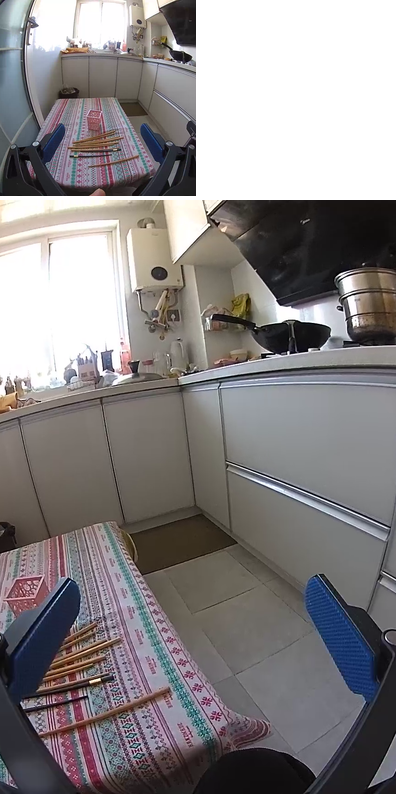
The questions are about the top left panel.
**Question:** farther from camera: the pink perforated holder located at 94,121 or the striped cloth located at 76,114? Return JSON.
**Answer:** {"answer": "striped cloth"}

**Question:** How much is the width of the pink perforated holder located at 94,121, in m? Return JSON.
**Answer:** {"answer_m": 0.081}

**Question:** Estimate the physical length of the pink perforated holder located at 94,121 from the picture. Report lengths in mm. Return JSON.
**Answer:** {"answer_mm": 125}

